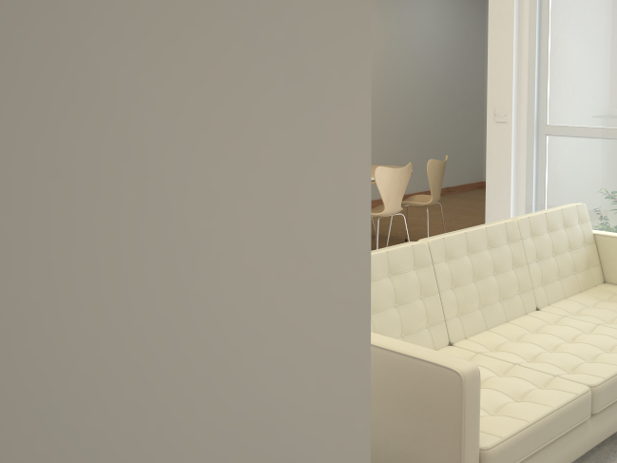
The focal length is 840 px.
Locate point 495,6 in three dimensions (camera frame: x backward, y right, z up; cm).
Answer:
(-684, 157, 188)

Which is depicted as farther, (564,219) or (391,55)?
(391,55)

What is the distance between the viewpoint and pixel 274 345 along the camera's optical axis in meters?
0.23

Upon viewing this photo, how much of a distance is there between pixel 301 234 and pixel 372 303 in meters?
3.46

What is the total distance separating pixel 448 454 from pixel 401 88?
26.9 feet

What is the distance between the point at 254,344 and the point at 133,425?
0.04 meters

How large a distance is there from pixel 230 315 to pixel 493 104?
278 inches

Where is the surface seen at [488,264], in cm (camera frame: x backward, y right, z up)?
(-428, 91, -17)

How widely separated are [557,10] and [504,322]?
11.1 ft

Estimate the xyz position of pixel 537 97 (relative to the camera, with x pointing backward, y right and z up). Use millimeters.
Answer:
(-6842, 1905, 1110)

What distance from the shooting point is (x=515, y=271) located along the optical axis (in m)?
4.45

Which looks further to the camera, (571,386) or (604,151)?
(604,151)

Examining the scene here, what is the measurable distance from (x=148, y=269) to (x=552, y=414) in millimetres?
3268

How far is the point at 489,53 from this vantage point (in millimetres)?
6962

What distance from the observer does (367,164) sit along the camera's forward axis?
0.82ft

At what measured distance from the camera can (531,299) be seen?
4.49m

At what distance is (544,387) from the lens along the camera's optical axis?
11.6ft

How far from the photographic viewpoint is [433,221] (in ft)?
31.7

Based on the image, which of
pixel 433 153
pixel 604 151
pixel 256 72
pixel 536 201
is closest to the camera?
pixel 256 72

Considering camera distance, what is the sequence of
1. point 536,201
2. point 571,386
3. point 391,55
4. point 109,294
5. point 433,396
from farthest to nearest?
point 391,55, point 536,201, point 571,386, point 433,396, point 109,294

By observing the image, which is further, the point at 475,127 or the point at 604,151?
the point at 475,127

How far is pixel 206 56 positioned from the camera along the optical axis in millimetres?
205

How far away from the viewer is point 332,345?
251 mm
